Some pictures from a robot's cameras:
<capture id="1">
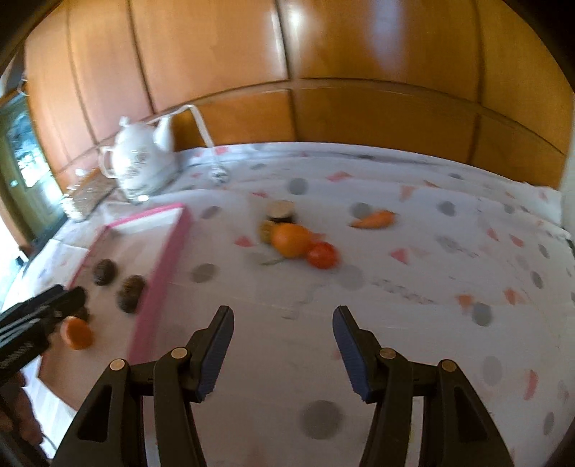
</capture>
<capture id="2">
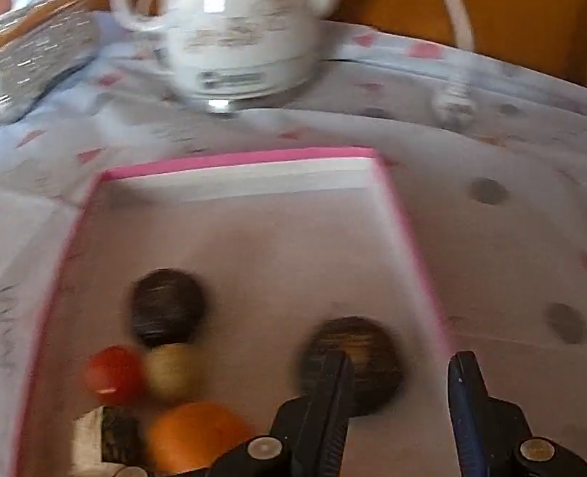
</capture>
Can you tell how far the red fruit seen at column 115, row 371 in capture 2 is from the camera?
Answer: Roughly 177 mm.
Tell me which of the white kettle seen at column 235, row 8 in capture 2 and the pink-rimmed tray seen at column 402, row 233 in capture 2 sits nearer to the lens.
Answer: The pink-rimmed tray.
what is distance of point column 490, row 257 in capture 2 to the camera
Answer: Roughly 248 mm.
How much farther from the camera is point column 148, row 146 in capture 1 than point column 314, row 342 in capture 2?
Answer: 174 mm.
